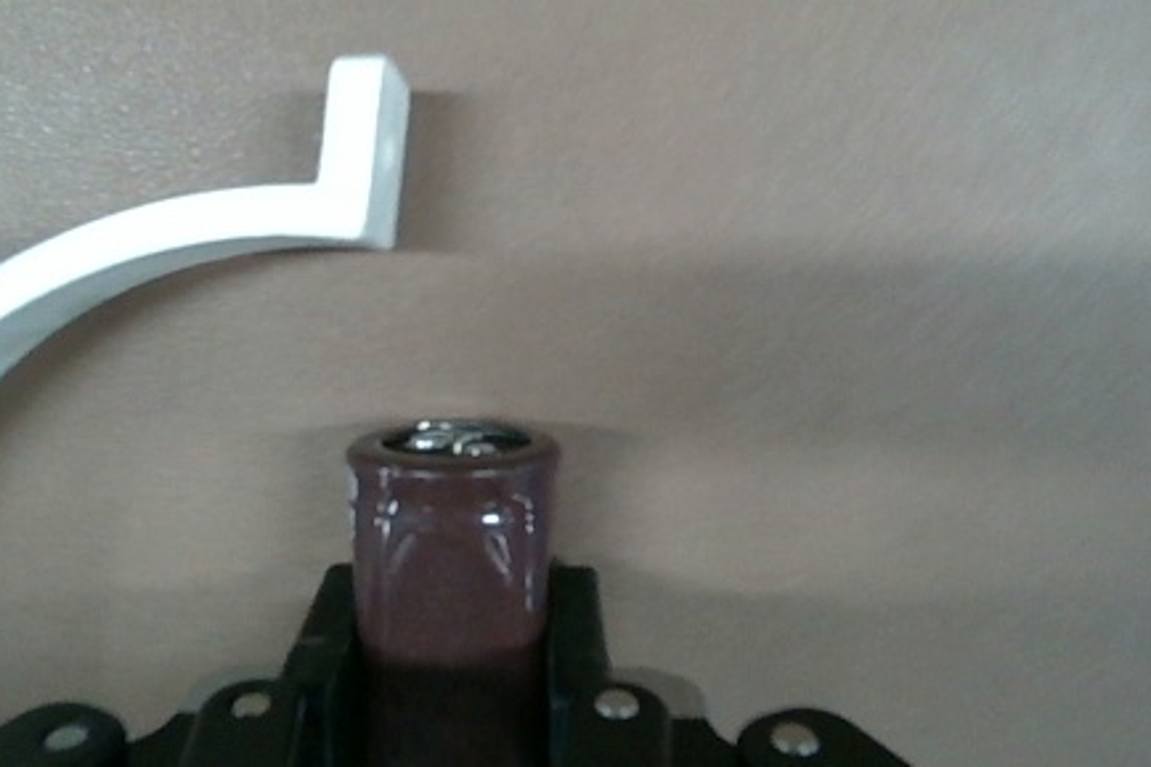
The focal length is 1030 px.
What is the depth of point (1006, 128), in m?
0.162
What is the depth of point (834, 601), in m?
0.165
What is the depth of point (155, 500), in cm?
16.5
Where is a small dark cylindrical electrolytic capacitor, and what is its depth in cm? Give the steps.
Pixel: (452, 494)
Opposite edges: (367, 659), (539, 659)
Size in pixels = 539 - 367 = 172 px
True size ~ 2.3 cm
Depth = focal length * true size / size in pixels = 1030 * 2.3 / 172 = 13.8 cm
